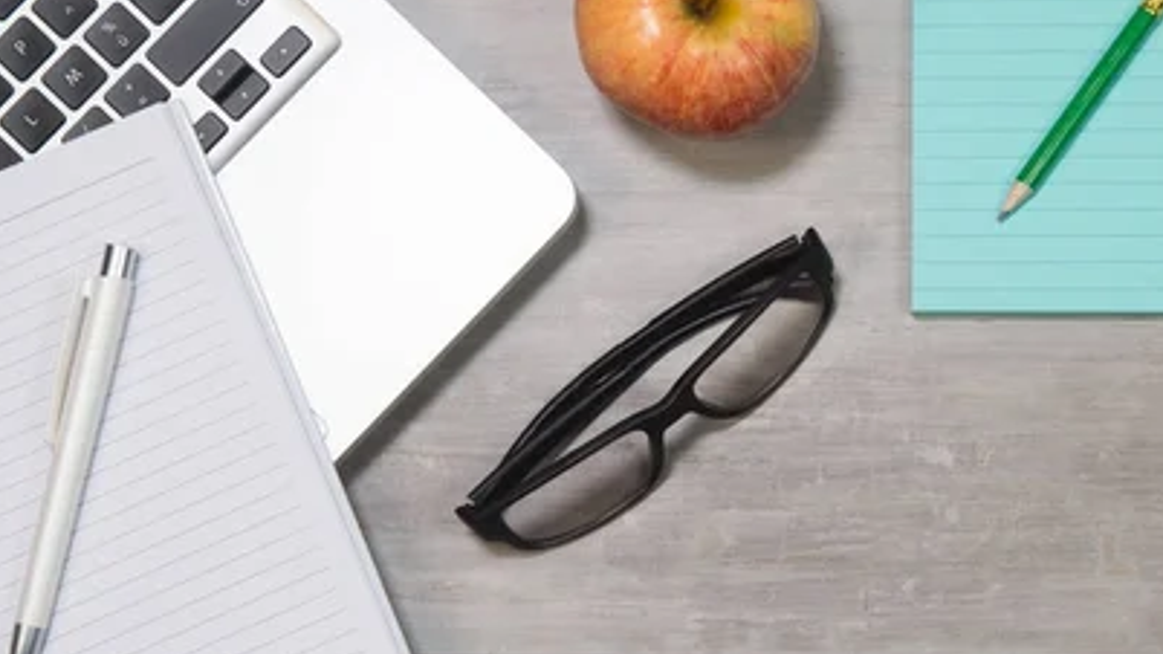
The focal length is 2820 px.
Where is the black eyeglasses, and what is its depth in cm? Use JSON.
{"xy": [635, 441], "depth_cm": 90.3}
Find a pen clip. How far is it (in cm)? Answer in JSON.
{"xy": [67, 363], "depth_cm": 87.5}
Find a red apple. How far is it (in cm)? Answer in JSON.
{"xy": [698, 18], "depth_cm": 85.4}
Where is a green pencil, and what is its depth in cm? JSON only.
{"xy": [1095, 88], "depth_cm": 88.7}
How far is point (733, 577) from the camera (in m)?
0.893
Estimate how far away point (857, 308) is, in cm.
89.8
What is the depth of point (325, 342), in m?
0.882
